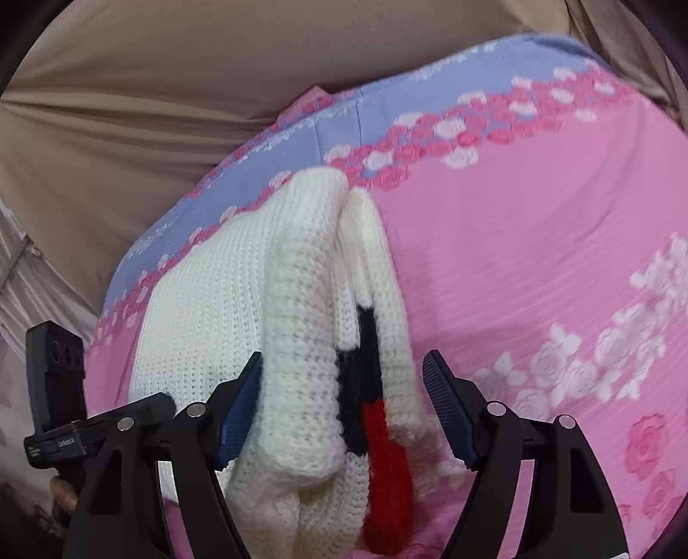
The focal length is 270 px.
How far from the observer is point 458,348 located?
0.413ft

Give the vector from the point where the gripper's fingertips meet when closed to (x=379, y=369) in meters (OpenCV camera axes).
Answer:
(0.013, -0.001, -0.016)

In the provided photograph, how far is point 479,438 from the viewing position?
6.1 centimetres

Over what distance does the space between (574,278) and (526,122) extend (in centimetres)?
18.0

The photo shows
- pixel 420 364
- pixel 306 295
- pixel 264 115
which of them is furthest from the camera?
pixel 264 115

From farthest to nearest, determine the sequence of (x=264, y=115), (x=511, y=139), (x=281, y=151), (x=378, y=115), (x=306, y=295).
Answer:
(x=264, y=115)
(x=281, y=151)
(x=378, y=115)
(x=511, y=139)
(x=306, y=295)

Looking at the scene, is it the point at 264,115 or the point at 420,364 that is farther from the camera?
the point at 264,115

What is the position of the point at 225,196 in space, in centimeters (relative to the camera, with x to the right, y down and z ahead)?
(-20.1, -15.5, 38.8)

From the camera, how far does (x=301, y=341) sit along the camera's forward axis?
0.324 ft

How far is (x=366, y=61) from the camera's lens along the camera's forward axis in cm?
33.8

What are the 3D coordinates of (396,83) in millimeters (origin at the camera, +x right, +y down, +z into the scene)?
(77, -321, 316)

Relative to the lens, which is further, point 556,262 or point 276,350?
point 556,262

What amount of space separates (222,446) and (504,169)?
0.786 feet

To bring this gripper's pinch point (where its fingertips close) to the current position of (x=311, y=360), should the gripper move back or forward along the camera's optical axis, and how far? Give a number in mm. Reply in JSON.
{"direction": "back", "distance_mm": 32}

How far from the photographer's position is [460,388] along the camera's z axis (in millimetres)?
81

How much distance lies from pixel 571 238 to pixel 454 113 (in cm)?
19.7

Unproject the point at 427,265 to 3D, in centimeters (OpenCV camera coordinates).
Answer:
(5.1, -1.5, 16.2)

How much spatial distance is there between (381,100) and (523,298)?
0.33m

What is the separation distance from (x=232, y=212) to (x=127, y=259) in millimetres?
502

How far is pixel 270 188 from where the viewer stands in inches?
12.92

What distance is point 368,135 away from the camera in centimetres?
27.6

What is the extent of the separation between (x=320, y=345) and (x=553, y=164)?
219 mm

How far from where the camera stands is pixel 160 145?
1.433 ft

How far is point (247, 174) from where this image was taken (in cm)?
38.3

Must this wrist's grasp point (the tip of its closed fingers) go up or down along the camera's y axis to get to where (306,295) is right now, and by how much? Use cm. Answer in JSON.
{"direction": "up", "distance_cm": 3.4}

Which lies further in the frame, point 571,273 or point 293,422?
point 571,273

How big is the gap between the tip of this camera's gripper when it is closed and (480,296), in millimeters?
80
